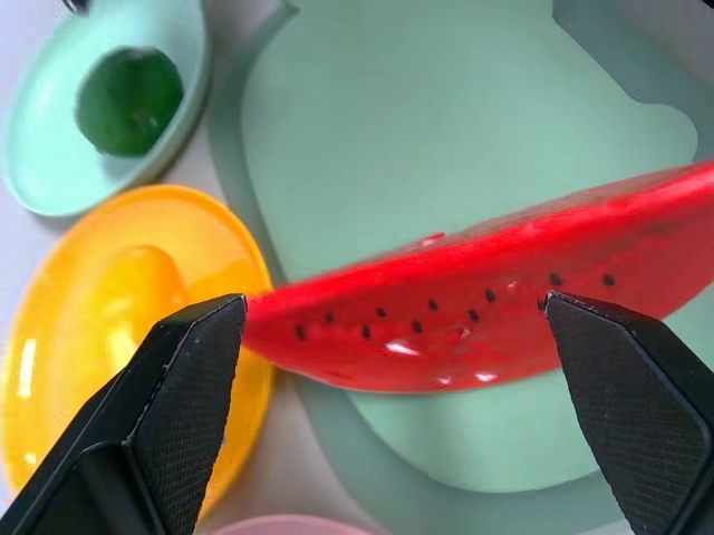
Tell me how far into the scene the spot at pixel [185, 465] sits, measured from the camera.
70 mm

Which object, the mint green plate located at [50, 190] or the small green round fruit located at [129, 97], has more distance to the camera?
the mint green plate

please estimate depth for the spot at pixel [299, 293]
132 mm

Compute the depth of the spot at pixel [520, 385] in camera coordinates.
165 mm

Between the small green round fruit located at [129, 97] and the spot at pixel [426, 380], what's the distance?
234 mm

